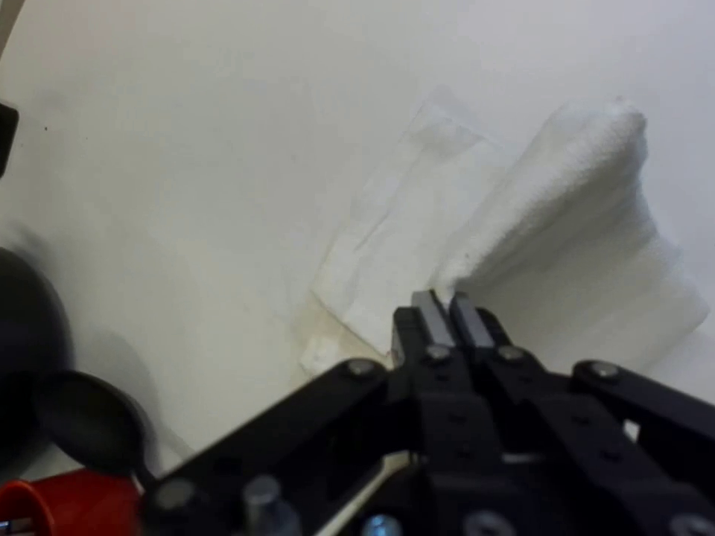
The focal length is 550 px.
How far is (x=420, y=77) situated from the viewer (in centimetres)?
34.4

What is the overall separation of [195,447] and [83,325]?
0.171 m

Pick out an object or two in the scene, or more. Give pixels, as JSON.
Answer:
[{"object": "towel", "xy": [576, 254]}]

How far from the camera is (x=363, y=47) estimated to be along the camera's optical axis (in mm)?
365

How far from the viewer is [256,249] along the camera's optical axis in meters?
0.396

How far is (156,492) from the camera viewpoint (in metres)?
0.085

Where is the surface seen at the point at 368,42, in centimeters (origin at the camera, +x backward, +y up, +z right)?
(-36.3, 14.9, 0.7)

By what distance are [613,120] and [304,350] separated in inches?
10.07

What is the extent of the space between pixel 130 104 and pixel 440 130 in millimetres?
290

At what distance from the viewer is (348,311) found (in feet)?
1.155

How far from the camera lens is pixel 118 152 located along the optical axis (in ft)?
1.568

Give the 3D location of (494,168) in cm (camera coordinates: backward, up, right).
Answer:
(-31.7, 5.7, 7.9)

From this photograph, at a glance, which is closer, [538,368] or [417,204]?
[538,368]

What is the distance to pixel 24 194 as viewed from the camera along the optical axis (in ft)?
1.770

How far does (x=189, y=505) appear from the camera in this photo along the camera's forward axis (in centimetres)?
8.2

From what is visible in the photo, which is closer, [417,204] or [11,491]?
[417,204]

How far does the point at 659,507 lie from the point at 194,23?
0.466m

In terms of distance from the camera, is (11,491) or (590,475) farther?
(11,491)
